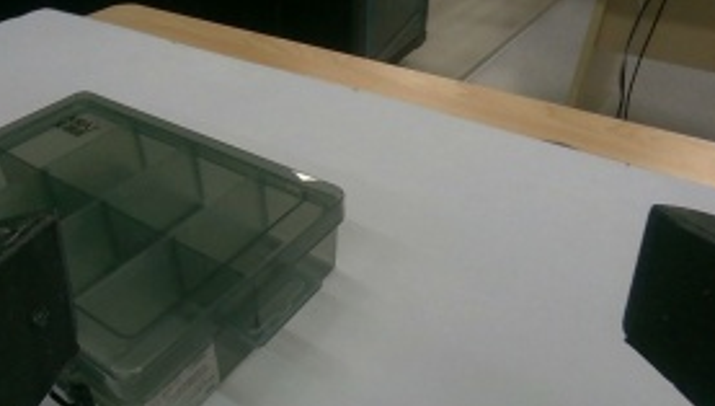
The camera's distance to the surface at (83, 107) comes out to 32.7 centimeters.
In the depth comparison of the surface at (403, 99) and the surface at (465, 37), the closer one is the surface at (403, 99).
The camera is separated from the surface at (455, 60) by 223.3 centimeters.
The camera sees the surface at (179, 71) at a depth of 47.7 centimeters.
